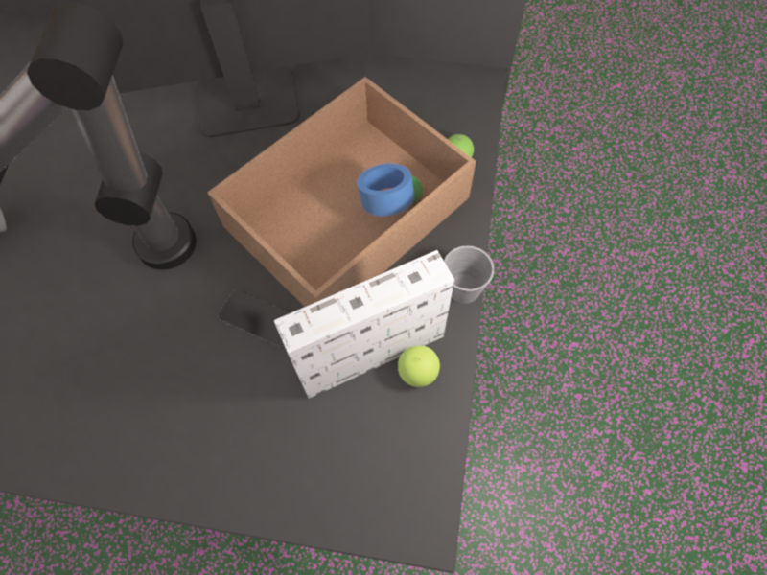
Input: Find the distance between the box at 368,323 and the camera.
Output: 90.2 cm
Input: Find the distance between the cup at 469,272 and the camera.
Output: 116.0 cm
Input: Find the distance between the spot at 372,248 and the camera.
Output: 106.2 cm
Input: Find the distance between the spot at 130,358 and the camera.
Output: 110.8 cm
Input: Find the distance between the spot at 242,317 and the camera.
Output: 113.1 cm
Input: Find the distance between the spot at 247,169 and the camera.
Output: 114.5 cm
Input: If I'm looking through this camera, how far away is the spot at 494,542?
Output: 159.6 cm
